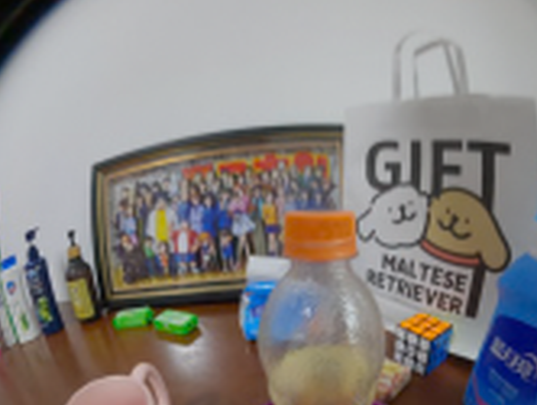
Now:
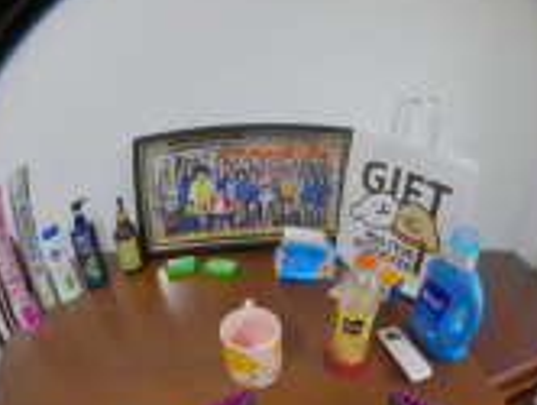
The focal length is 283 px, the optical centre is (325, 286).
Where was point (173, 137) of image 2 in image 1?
[133, 159]
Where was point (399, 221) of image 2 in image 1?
[433, 228]
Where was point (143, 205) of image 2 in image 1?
[101, 243]
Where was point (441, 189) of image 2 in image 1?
[490, 150]
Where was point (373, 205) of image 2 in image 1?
[389, 210]
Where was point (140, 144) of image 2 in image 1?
[100, 170]
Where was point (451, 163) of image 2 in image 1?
[493, 105]
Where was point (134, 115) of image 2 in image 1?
[101, 141]
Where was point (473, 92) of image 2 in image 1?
[497, 80]
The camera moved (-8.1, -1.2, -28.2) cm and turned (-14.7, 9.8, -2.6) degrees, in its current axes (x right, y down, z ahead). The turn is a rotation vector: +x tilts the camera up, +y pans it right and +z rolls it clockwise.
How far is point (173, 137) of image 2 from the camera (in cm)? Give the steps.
Same point in image 1: (133, 159)
Lens distortion: too large to triangulate
Depth ≈ 57.5 cm
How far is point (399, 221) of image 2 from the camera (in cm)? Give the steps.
Same point in image 1: (433, 228)
Lens distortion: too large to triangulate
Depth ≈ 61.6 cm
